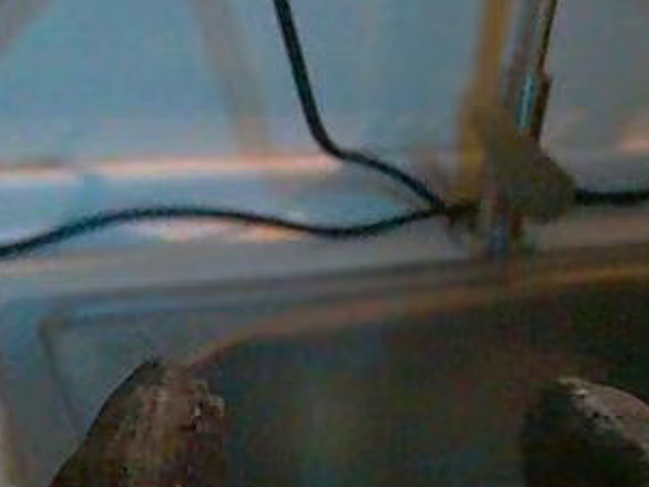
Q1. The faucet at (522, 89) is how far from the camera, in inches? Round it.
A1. About 17 inches

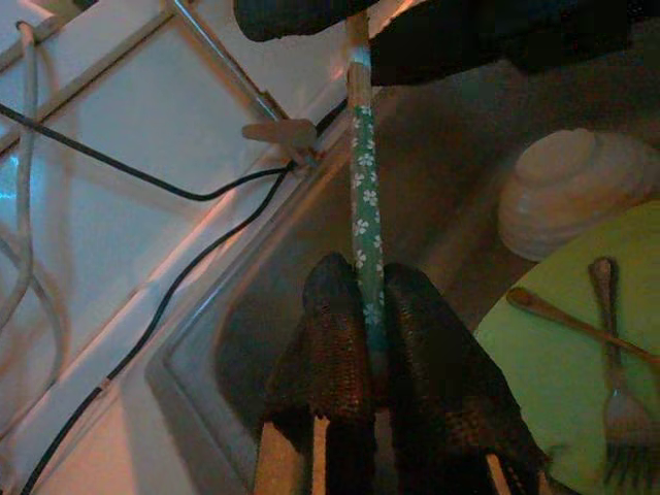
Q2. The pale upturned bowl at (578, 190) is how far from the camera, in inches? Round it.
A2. About 14 inches

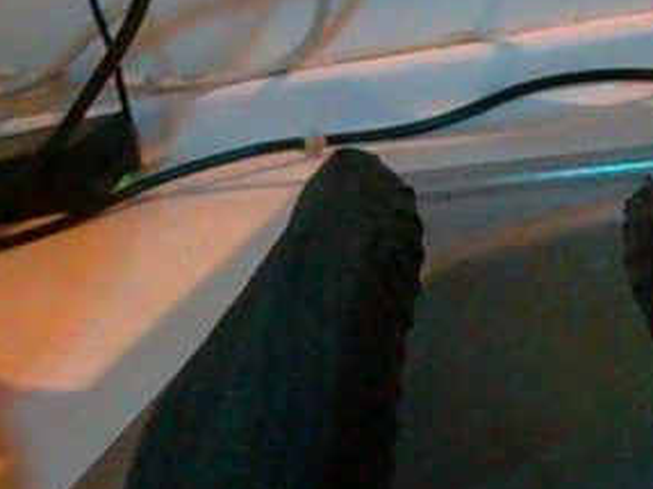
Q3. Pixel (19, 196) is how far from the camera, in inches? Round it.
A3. About 18 inches

